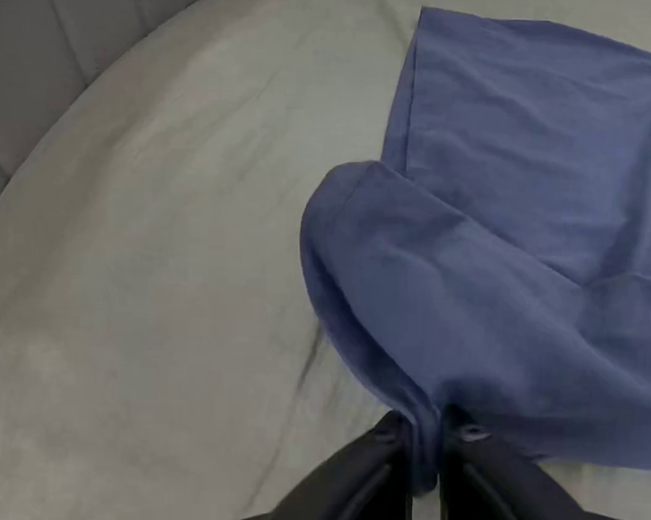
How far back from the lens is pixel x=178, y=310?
around 15.7 cm
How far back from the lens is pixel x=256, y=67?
around 27.5 cm
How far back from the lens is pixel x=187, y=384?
around 13.7 cm
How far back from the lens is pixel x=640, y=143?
around 16.2 cm
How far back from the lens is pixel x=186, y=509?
around 10.9 cm
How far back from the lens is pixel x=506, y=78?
around 21.2 cm
